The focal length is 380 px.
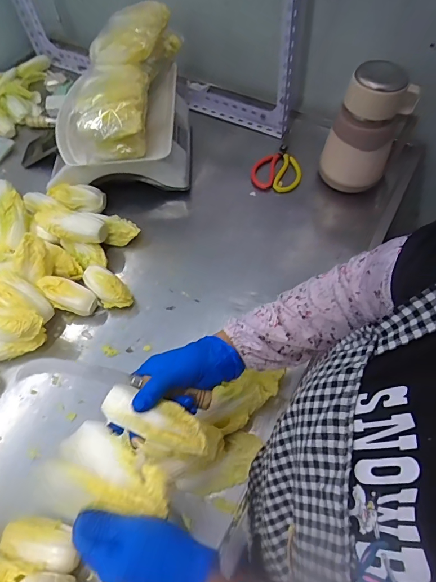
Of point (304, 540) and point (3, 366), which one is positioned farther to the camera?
point (3, 366)

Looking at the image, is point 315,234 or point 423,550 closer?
point 423,550

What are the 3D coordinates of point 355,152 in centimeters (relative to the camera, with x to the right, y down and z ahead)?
(24.4, -24.6, 66.8)

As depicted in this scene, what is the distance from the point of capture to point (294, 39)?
69.5 cm

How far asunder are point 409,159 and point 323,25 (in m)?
0.30

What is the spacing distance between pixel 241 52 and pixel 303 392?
108.7cm

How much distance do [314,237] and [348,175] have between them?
13.0 centimetres

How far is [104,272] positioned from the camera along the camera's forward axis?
65.5 centimetres

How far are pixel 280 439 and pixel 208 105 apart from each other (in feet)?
2.77

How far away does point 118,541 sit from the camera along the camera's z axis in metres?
0.34

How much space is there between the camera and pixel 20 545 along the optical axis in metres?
0.46

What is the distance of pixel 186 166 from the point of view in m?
0.78

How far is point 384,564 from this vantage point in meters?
0.20

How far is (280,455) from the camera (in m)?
0.33

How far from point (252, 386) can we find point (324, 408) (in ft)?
0.93

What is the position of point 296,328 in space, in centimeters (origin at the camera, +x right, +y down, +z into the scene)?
(9.2, 4.4, 43.9)

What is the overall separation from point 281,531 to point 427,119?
29.11 inches

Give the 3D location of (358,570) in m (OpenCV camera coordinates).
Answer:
(0.081, 0.160, 0.215)

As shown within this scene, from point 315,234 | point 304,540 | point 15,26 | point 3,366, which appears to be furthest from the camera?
point 15,26

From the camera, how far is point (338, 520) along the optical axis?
23.8 centimetres

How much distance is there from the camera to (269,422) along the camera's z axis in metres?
0.56

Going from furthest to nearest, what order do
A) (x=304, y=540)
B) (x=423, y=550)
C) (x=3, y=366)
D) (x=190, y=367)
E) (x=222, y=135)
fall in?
(x=222, y=135) > (x=3, y=366) > (x=190, y=367) > (x=304, y=540) > (x=423, y=550)
